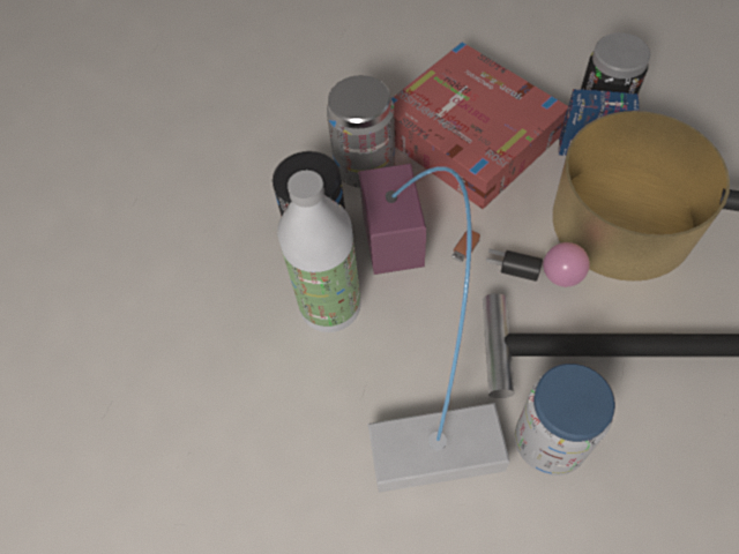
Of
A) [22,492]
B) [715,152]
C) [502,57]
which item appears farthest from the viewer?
[502,57]

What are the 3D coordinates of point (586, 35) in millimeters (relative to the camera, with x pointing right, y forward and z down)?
(305, 988, -341)

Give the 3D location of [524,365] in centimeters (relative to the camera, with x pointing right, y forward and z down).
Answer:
(16.6, 74.7, 9.4)

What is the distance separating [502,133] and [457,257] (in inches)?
6.40

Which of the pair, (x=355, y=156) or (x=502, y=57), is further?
(x=502, y=57)

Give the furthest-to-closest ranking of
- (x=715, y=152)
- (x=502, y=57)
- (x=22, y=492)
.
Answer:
(x=502, y=57), (x=715, y=152), (x=22, y=492)

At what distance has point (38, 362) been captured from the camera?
0.775 meters

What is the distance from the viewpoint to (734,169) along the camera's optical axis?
861mm

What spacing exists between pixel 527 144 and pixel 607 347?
0.257m

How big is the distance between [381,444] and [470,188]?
13.03 inches

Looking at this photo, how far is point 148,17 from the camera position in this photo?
105.0cm

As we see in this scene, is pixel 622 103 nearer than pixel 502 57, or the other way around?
pixel 622 103

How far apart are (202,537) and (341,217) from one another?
335mm

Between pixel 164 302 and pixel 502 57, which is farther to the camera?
pixel 502 57

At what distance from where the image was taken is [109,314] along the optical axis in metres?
0.801

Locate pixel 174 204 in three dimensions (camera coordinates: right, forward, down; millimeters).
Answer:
(-243, 874, -90)

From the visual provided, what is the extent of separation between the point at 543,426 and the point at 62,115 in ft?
2.480

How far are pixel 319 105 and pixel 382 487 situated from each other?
1.704ft

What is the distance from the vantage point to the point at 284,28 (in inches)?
40.33

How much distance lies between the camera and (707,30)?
3.218ft

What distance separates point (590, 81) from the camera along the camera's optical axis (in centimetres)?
84.6

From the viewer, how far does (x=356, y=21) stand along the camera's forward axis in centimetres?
102.4

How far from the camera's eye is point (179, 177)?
0.896 m
